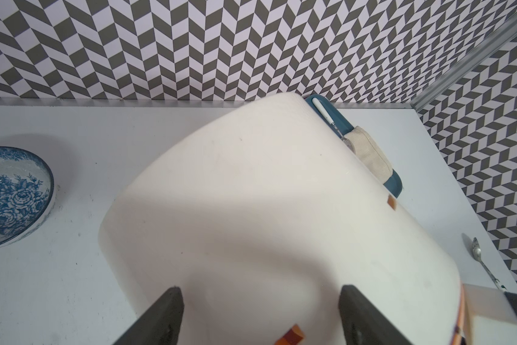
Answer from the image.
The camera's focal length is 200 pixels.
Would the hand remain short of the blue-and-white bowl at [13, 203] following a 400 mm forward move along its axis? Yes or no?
No.
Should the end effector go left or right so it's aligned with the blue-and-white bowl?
Left.
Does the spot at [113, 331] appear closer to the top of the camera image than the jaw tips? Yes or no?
No.
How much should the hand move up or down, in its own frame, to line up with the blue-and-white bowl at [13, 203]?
Down 65 mm.
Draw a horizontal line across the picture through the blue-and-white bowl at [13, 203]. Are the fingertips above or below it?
Below.
